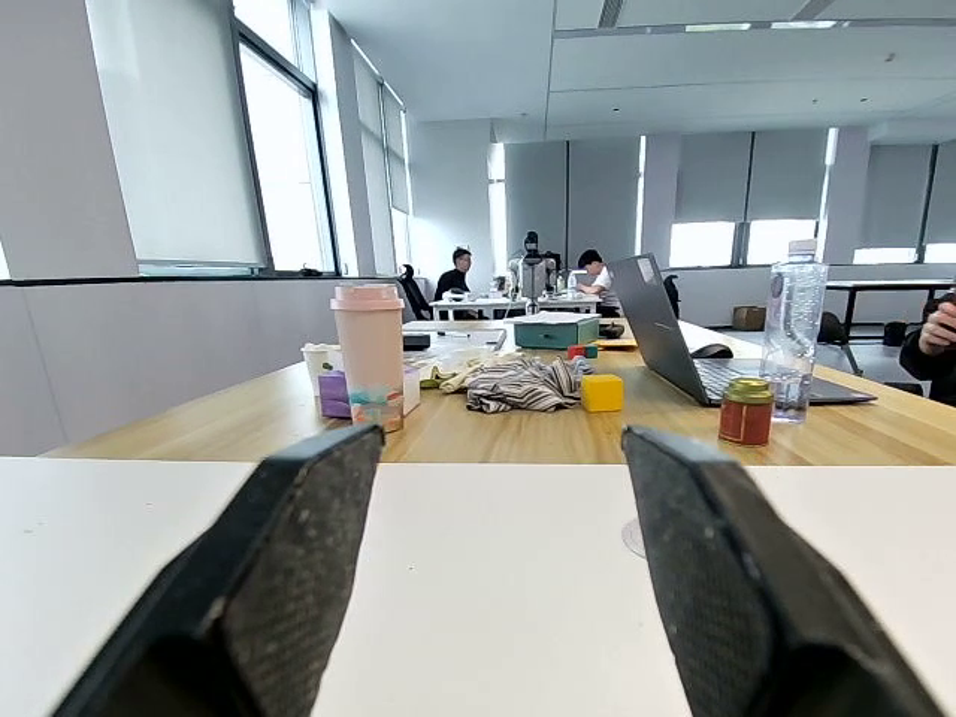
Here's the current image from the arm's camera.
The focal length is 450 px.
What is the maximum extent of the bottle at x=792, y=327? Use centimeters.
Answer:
about 21.0 centimeters
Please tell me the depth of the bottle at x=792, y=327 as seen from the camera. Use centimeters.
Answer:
about 53.1 centimeters
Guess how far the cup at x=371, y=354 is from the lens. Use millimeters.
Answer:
about 524 millimeters
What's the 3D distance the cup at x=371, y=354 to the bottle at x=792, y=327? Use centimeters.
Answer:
about 49.3 centimeters
